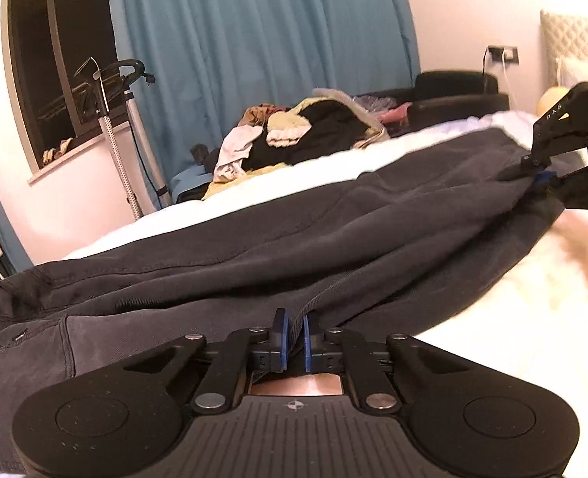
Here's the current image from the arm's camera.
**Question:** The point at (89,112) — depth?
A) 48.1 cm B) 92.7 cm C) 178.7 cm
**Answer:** B

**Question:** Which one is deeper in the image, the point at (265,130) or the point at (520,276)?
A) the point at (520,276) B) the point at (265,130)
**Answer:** B

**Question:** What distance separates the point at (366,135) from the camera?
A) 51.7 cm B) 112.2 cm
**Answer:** B

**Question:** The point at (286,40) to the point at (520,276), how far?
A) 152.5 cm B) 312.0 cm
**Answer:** A

